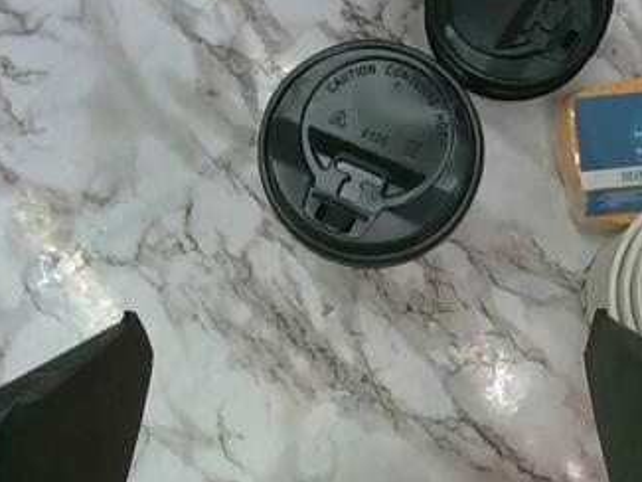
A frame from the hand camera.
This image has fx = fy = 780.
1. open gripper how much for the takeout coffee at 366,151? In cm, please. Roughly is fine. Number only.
9
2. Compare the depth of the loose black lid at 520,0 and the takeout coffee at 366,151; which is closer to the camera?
takeout coffee
